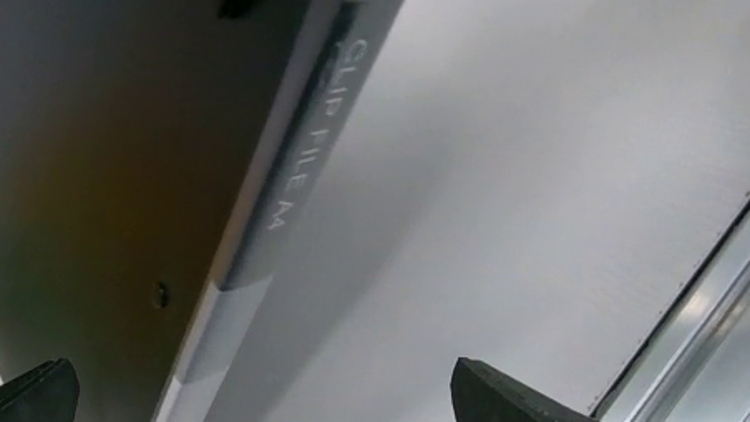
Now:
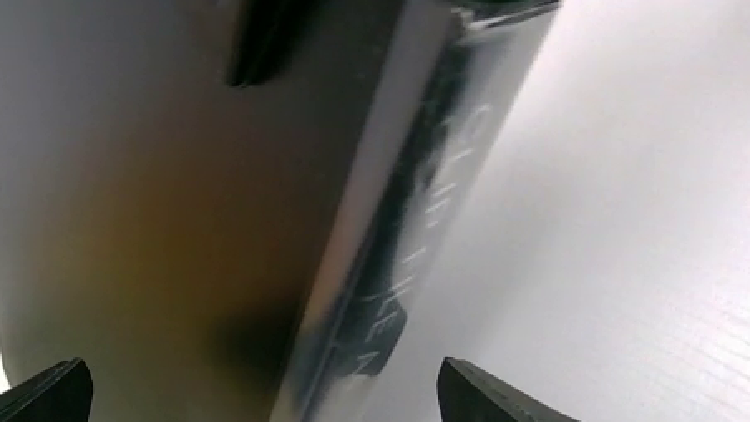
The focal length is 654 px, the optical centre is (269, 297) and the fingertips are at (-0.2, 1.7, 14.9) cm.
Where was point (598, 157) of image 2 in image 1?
[490, 105]
